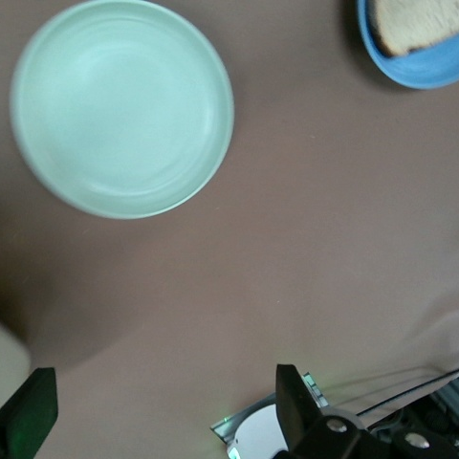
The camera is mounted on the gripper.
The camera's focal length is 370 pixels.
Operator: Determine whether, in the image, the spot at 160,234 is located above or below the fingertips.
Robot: Above.
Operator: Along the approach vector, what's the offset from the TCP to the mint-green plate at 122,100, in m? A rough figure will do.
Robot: 0.20 meters.
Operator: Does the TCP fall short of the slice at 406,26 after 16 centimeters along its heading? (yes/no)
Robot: Yes.
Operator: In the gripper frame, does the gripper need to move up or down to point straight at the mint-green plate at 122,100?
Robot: Up.
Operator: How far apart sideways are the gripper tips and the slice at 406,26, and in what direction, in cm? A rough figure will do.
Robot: 22 centimeters to the right.
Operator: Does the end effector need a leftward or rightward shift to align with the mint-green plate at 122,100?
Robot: Left.
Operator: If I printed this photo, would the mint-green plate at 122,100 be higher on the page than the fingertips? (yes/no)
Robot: Yes.
